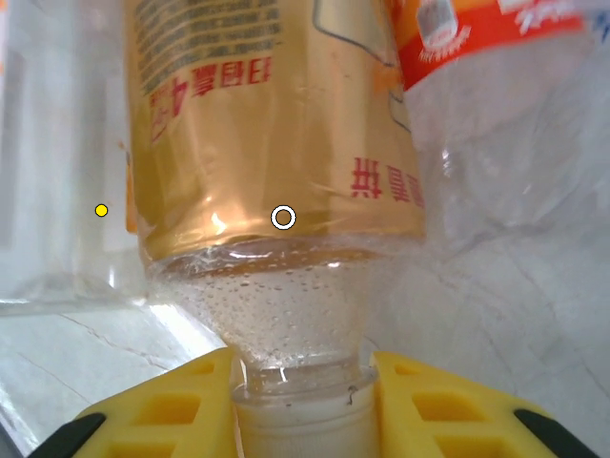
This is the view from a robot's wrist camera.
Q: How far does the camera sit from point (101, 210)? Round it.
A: approx. 6in
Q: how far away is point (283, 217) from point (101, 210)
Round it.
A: approx. 5in
